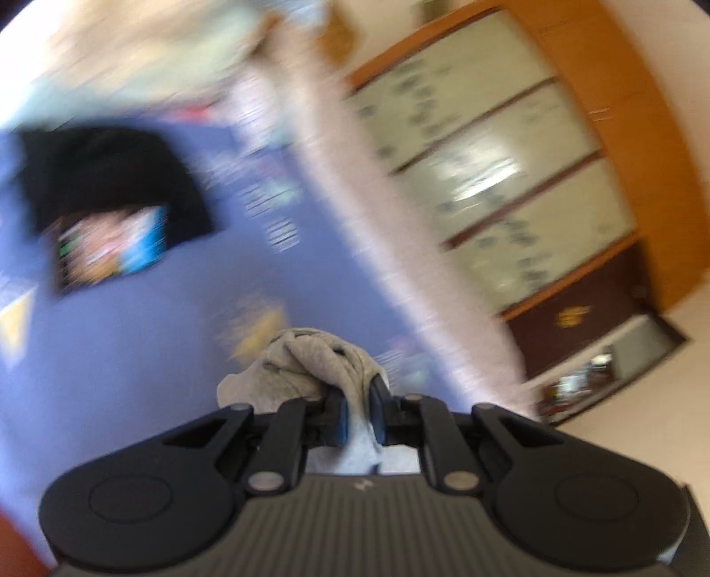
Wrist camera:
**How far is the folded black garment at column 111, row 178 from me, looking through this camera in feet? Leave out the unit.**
0.9

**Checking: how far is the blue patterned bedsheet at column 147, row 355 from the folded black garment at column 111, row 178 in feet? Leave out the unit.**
0.7

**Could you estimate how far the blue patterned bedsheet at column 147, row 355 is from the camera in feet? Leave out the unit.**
1.0

